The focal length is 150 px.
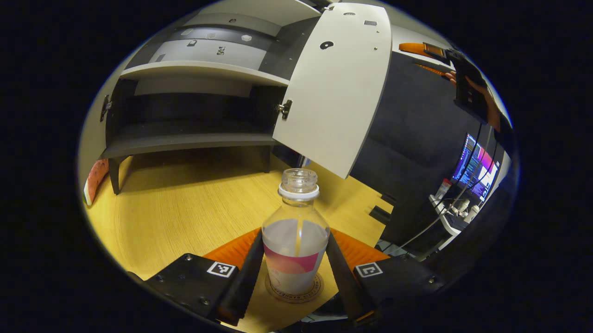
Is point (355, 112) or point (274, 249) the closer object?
point (274, 249)

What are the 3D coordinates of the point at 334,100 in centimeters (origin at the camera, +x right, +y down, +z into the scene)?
(7.6, -15.2, 25.3)

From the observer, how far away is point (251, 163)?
1.556ft

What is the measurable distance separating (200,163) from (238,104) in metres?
0.278

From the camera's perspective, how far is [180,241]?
0.159 m

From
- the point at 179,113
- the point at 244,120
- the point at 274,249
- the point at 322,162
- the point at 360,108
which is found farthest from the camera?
the point at 244,120

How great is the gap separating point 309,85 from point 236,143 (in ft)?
0.729

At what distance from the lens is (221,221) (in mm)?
235

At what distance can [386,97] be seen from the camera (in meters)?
0.731

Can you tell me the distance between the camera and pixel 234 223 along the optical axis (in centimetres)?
24.1

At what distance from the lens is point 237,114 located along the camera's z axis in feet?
1.628

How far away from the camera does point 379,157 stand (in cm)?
86.5

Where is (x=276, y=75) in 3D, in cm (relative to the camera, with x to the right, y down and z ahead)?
(-6.3, -35.3, 40.0)

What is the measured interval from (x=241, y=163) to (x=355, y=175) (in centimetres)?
80.7

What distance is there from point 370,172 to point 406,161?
277 millimetres

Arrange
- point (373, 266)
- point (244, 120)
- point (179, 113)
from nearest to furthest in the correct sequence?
point (373, 266) → point (179, 113) → point (244, 120)

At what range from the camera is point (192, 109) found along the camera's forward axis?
1.216 feet

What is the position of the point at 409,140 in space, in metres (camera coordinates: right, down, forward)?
(0.715, -0.201, 0.719)

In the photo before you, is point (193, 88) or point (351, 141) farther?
point (193, 88)

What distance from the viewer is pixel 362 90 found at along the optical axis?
0.698ft

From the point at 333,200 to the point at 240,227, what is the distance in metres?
0.265

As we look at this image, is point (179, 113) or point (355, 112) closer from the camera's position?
point (355, 112)

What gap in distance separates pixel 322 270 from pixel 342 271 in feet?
0.543
